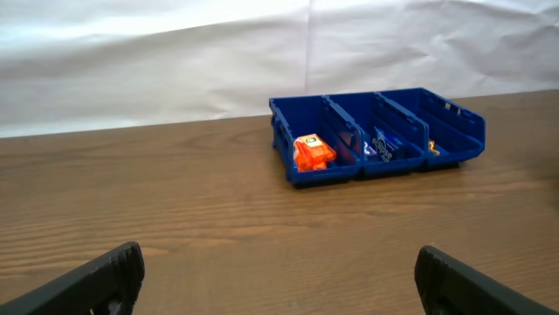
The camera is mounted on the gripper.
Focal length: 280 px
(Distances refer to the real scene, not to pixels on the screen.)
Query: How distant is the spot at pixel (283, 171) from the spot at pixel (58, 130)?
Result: 46.3 centimetres
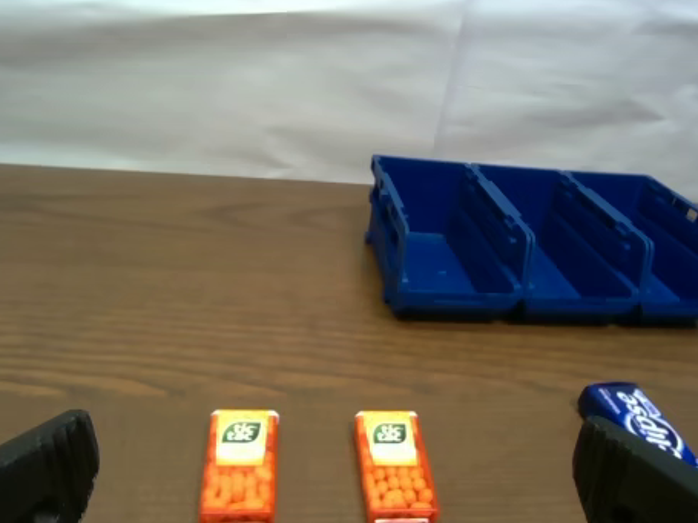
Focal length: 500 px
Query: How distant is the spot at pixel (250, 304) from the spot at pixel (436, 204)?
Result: 21.9 centimetres
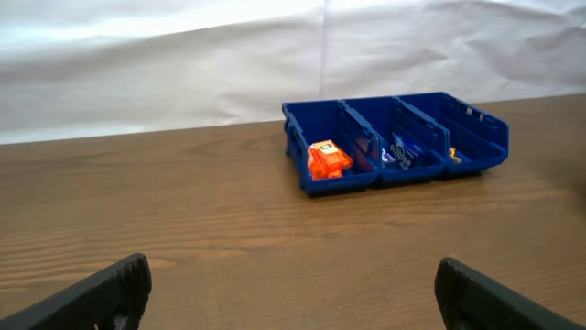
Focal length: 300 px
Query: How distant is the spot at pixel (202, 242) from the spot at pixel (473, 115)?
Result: 43.0 centimetres
